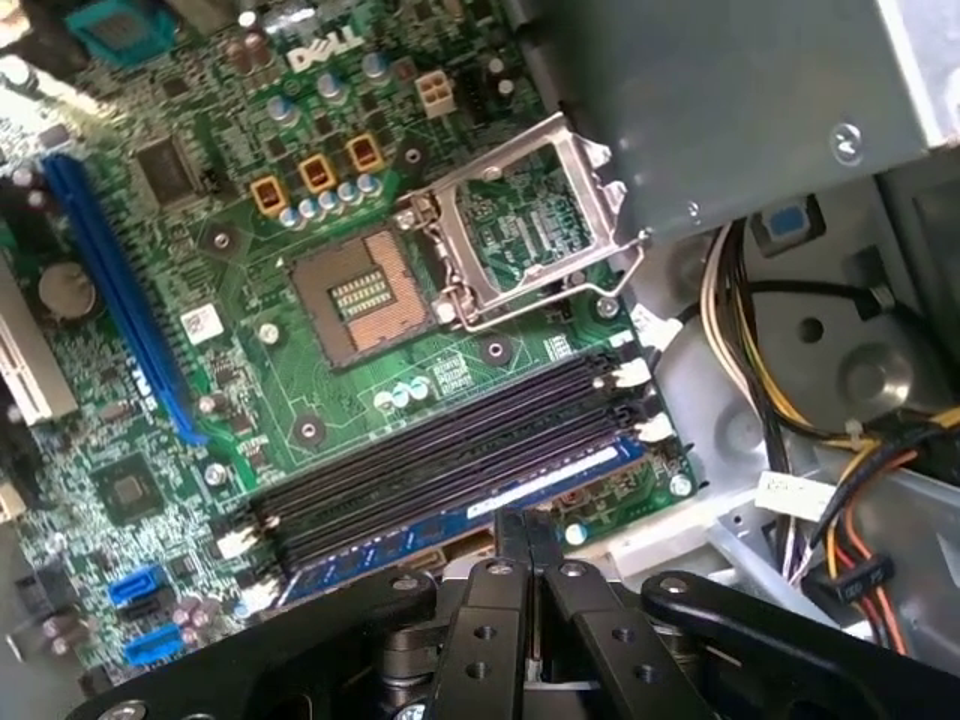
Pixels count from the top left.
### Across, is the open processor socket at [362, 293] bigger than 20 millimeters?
yes

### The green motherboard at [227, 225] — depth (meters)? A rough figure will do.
0.21 meters

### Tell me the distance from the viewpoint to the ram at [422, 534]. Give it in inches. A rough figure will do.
8 inches

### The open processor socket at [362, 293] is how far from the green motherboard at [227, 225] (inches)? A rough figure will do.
2 inches

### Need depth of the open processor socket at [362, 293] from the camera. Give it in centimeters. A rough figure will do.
21 centimeters

